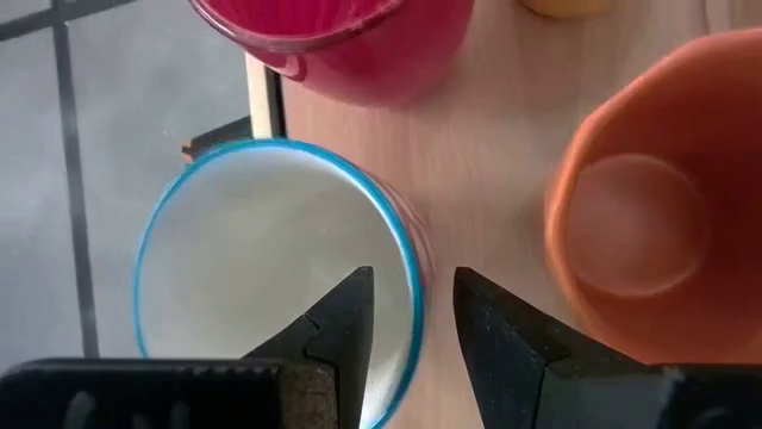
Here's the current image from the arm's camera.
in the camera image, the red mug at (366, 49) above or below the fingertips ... above
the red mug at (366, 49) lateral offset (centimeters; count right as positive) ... -1.5
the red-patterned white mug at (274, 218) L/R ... left
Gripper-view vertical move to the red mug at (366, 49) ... up
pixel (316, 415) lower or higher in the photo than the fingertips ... lower
